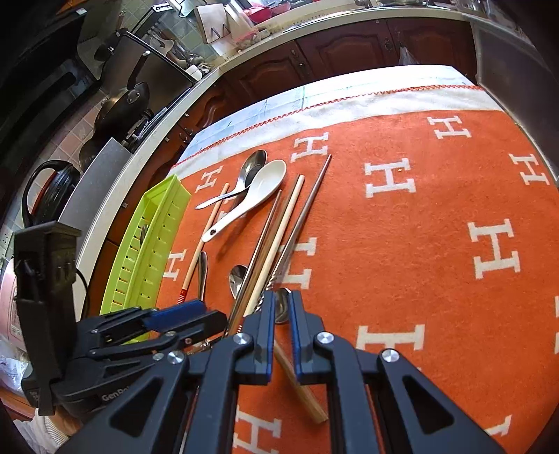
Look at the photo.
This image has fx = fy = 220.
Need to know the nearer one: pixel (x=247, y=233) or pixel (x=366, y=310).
pixel (x=366, y=310)
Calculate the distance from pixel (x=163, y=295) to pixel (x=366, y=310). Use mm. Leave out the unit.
241
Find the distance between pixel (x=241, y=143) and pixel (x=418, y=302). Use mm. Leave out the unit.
334
